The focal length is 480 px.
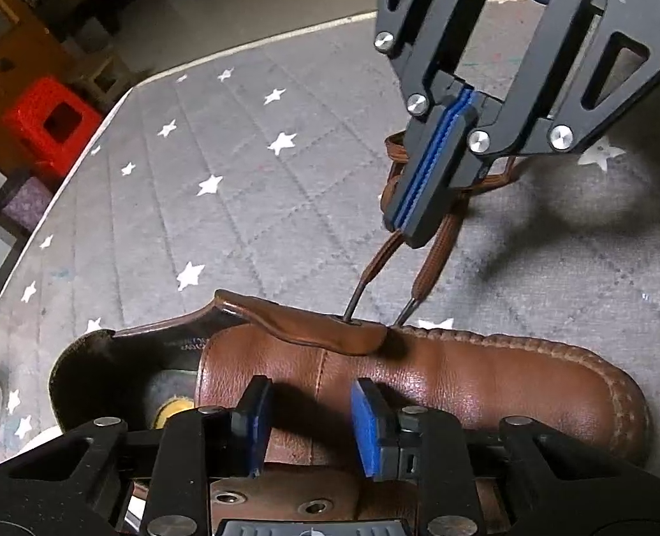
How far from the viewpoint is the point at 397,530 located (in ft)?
0.199

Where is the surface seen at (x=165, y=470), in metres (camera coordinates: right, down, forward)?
(-0.029, 0.035, 0.075)

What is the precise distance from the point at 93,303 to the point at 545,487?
344mm

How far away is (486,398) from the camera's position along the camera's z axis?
0.453ft

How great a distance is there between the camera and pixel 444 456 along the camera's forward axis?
0.082 metres

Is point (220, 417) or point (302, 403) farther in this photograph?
point (302, 403)

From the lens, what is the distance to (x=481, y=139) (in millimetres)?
124

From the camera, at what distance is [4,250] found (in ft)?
5.976

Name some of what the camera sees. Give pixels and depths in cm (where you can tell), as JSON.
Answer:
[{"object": "grey star-patterned table cover", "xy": [251, 163], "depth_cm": 33.8}, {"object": "brown leather shoe", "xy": [474, 373], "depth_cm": 14.3}, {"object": "brown lace", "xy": [433, 265]}, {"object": "red stool", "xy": [50, 125], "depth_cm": 192.0}]

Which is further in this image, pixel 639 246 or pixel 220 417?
pixel 639 246

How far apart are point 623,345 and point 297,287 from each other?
0.555 feet

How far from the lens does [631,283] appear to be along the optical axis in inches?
7.11

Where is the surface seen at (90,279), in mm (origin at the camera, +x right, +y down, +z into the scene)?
(-194, 8, 353)

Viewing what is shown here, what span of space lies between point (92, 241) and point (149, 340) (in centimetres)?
24.2

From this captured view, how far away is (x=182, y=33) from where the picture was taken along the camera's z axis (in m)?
2.717

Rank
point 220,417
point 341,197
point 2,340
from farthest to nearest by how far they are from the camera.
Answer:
point 2,340, point 341,197, point 220,417

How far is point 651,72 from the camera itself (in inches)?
3.17

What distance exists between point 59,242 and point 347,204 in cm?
30.4
